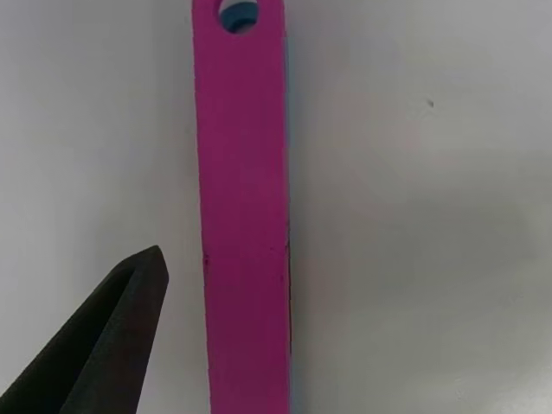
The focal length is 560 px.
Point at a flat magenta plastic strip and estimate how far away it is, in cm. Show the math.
Pixel: (246, 267)
Edges: (202, 248), (288, 245)
Size in pixels = √((288 - 202)² + (248 - 245)²) = 86 px
True size ≈ 1.9 cm
Distance = focal length · true size / size in pixels = 560 · 1.9 / 86 = 12.4 cm
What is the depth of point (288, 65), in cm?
13.6
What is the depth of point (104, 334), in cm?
9.1
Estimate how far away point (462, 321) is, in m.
0.146
